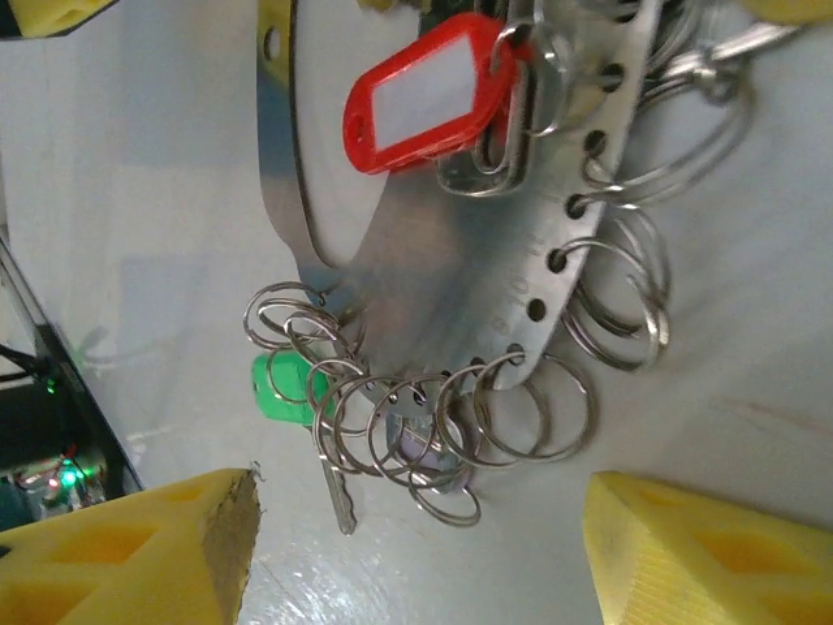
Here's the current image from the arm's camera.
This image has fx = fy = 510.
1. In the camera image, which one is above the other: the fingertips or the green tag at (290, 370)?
the green tag at (290, 370)
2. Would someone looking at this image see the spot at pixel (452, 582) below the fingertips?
yes
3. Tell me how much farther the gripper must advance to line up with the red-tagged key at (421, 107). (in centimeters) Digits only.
3.9
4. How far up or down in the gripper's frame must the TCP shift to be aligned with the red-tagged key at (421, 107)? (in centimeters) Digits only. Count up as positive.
6.3
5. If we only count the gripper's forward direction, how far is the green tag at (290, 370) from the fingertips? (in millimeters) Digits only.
60
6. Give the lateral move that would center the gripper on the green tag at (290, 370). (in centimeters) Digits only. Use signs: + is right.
-3.9
